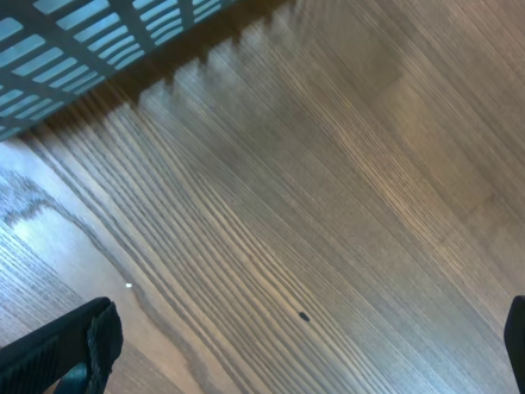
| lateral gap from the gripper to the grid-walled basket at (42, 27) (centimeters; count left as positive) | +12.7 |
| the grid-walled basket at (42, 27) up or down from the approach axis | up |
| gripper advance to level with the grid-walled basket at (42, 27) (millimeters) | 122 |
